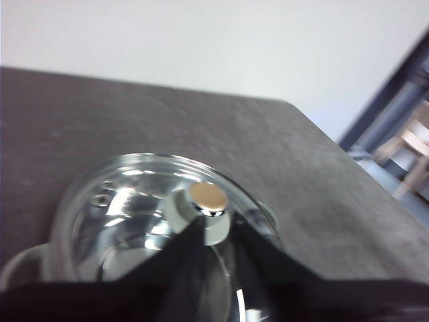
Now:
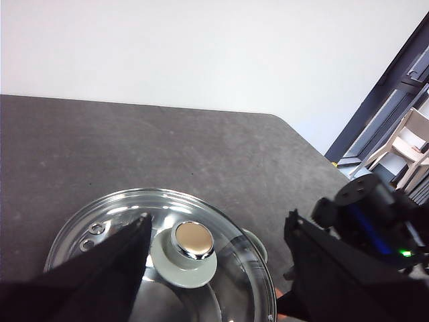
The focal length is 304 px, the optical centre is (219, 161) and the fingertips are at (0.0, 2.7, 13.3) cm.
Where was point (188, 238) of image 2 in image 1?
[202, 196]
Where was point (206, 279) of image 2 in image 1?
[217, 239]
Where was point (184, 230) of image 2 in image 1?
[198, 189]
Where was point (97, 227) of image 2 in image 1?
[108, 186]
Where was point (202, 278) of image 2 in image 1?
[213, 238]
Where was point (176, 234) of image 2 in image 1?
[191, 192]
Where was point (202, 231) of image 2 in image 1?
[217, 192]
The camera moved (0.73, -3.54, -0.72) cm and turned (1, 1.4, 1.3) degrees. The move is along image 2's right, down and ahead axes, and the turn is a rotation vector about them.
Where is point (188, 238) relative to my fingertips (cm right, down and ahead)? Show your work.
Match in image 1: (202, 196)
Lens distortion: small
Without the rotation = (202, 196) rotated by (-1, -1.4, -1.3) degrees = (195, 202)
Disparity in y = 202 - 238 = -36 px
Pixels from centre = 202 - 161 = 41 px
Depth = (focal length * move down - pixels from centre * move ahead) / disparity = (304 * (-3.54) - 41 * (-0.72)) / (-36) = (-1076.16 - (-29.52)) / (-36) = -1046.64 / (-36) = 29.1 cm
Right of the camera = (x - centre x) * depth / focal length = (188 - 219) * 29.1 / 304 = -3.0 cm
Down from the camera = (y - centre y) * depth / focal length = (238 - 161) * 29.1 / 304 = 7.4 cm
Offset = (right, down, depth) - fingertips = (-3.0, 7.4, 29.1) - (0.0, 2.7, 13.3) = (-3.0, 4.7, 15.8) cm
Is that point where the fingertips would close? no
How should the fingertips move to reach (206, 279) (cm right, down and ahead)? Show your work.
Match in image 1: (217, 239)
Lens distortion: small
Without the rotation = (217, 239) rotated by (-1, -1.4, -1.3) degrees = (211, 245)
Disparity in y = 245 - 279 = -34 px
Pixels from centre = 245 - 161 = 84 px
Depth = (focal length * move down - pixels from centre * move ahead) / disparity = (304 * (-3.54) - 84 * (-0.72)) / (-34) = (-1076.16 - (-60.48)) / (-34) = -1015.68 / (-34) = 29.9 cm
Right of the camera = (x - centre x) * depth / focal length = (206 - 219) * 29.9 / 304 = -1.3 cm
Down from the camera = (y - centre y) * depth / focal length = (279 - 161) * 29.9 / 304 = 11.6 cm
Offset = (right, down, depth) - fingertips = (-1.3, 11.6, 29.9) - (0.0, 2.7, 13.3) = (-1.3, 8.9, 16.6) cm
Is that point where the fingertips would close? no
